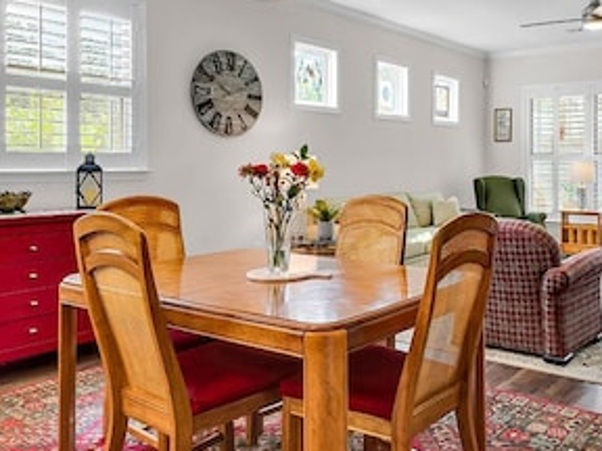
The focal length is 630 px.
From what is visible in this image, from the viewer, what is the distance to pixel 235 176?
5.43 meters

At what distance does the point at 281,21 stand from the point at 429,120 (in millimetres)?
2632

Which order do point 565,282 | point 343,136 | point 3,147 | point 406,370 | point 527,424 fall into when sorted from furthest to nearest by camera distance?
point 343,136
point 3,147
point 565,282
point 527,424
point 406,370

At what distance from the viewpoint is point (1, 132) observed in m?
4.24

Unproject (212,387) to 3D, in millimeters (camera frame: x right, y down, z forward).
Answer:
(-269, 523, 2253)

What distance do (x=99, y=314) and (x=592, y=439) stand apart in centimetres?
207

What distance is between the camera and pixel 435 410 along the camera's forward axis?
2.09m

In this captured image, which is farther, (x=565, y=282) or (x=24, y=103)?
(x=24, y=103)

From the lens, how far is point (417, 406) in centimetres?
199

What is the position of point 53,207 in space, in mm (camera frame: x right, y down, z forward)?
(-1532, -140, 4477)

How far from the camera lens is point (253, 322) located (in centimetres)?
201

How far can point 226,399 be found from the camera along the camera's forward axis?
87.4 inches

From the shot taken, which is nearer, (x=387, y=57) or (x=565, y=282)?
(x=565, y=282)

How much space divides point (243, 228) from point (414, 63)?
125 inches

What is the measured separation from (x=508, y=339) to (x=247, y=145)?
2732 millimetres

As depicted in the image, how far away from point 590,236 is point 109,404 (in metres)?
6.09

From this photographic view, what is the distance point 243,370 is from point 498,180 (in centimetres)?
629

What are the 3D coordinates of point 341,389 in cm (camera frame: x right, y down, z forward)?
(13, 46, 185)

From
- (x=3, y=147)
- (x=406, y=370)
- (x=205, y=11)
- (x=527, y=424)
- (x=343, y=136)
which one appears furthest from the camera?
(x=343, y=136)

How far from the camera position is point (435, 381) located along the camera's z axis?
2.05 meters

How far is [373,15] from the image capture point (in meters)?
6.50

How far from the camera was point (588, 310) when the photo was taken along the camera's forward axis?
3.91m

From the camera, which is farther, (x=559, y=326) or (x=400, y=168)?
(x=400, y=168)
